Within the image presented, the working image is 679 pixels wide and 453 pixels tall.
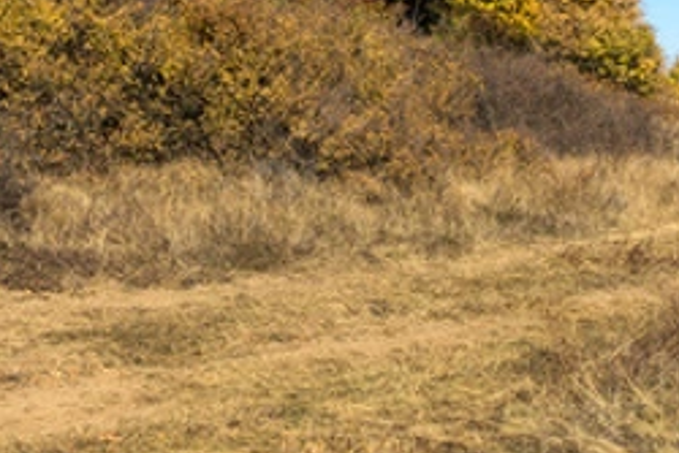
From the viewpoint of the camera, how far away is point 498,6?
29529 millimetres

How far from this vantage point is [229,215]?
1075cm

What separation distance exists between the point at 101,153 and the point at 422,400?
7.29 meters

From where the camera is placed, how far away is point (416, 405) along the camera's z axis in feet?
21.2

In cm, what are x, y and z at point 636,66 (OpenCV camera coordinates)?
(1125, -603, 3252)

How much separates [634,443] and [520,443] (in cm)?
74

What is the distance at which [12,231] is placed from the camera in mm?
9755

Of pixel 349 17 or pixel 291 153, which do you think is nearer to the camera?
pixel 291 153

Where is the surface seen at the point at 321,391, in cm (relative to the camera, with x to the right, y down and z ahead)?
(-11, 117, 667)

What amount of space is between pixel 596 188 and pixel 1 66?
897 centimetres

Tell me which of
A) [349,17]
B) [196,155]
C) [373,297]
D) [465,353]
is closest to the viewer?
[465,353]

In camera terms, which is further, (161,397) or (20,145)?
(20,145)

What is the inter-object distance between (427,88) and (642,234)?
472 centimetres

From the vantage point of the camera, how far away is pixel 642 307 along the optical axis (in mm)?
9211

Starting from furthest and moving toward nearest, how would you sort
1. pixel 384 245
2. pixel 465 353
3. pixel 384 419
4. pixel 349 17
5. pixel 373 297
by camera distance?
pixel 349 17
pixel 384 245
pixel 373 297
pixel 465 353
pixel 384 419

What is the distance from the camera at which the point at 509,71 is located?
2008cm

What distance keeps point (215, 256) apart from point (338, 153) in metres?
3.64

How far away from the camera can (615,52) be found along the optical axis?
32140mm

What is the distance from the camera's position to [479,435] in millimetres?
5930

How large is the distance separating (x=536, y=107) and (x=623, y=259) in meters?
8.41

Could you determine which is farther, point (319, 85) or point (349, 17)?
point (349, 17)

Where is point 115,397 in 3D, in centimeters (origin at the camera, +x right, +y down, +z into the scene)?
(-152, 114, 644)

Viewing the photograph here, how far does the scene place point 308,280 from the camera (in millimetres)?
9574
